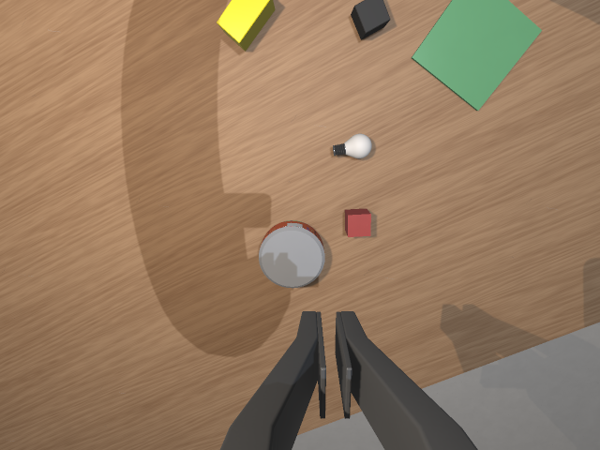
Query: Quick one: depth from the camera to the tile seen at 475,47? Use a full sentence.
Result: The tile seen at 475,47 has a depth from the camera of 36.4 cm.
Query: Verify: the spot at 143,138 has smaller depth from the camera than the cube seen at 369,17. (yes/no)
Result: No.
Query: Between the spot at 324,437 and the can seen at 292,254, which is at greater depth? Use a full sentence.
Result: Measured from the camera, the farther of the spot at 324,437 and the can seen at 292,254 is the spot at 324,437.
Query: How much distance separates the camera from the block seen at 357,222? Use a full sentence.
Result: Seen from the camera, the block seen at 357,222 lies at a depth of 39.8 cm.
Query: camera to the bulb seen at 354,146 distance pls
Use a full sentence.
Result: From the lens, the bulb seen at 354,146 is about 37.4 cm away.
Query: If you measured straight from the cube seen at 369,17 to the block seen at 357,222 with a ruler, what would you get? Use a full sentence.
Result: The direct distance between the cube seen at 369,17 and the block seen at 357,222 works out to 22.3 cm.
